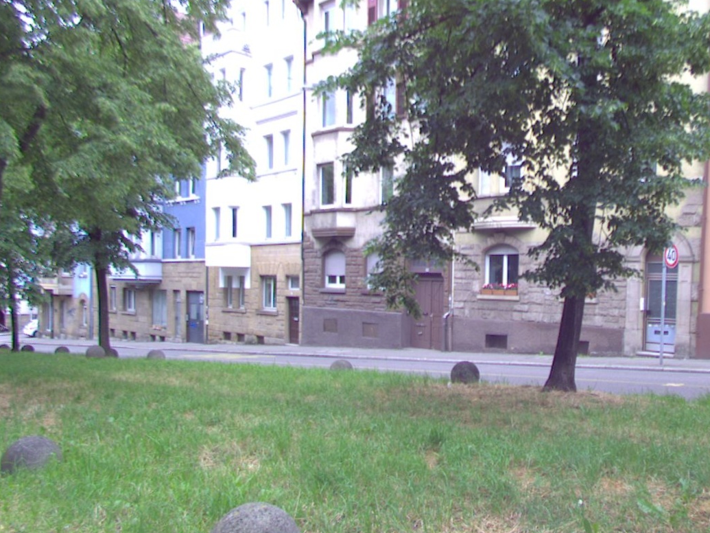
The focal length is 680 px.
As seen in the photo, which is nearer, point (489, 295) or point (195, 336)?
point (489, 295)

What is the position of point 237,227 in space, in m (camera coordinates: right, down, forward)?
(-6.25, -2.03, 38.65)

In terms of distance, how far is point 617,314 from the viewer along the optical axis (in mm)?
18723

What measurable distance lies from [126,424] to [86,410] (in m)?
2.16

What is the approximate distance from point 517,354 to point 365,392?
13.2m

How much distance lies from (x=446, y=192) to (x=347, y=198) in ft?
78.6

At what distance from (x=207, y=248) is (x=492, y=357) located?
1850cm

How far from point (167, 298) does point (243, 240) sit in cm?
925

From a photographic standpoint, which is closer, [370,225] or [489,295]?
[489,295]

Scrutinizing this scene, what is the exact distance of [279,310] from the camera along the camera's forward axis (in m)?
32.1

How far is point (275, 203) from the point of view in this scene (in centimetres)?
3256

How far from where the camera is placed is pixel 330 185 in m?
31.3

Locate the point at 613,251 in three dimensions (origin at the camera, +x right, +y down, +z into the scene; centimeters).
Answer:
(294, -18, 751)

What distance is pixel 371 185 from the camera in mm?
27450

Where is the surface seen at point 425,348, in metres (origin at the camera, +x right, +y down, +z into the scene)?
(2.64, 2.97, 25.32)

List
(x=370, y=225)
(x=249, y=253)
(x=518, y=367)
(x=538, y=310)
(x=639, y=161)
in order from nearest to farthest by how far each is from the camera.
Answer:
(x=639, y=161) < (x=518, y=367) < (x=538, y=310) < (x=370, y=225) < (x=249, y=253)

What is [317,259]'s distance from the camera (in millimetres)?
29969

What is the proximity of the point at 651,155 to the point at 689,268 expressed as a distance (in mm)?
11401

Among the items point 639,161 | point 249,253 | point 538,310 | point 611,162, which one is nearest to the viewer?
point 639,161

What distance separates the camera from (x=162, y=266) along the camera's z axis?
41.3m

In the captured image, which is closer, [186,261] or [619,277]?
[619,277]

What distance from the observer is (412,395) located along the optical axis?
885 centimetres

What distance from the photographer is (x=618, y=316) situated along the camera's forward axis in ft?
61.4
